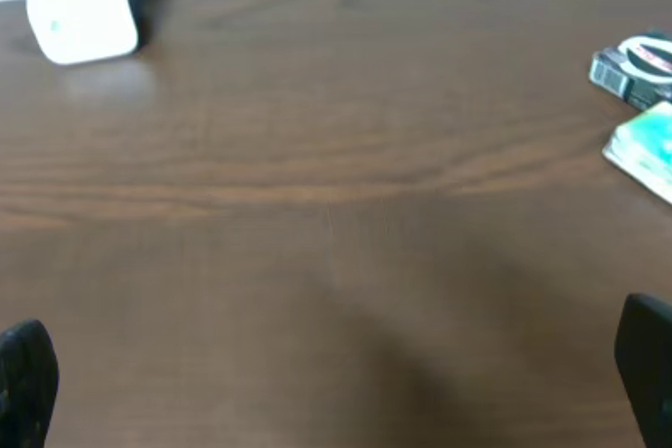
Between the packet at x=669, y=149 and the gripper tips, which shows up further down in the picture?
the gripper tips

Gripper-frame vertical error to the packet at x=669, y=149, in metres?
down 0.058 metres

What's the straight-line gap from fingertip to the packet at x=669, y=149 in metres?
0.308 metres

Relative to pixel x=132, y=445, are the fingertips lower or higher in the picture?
higher

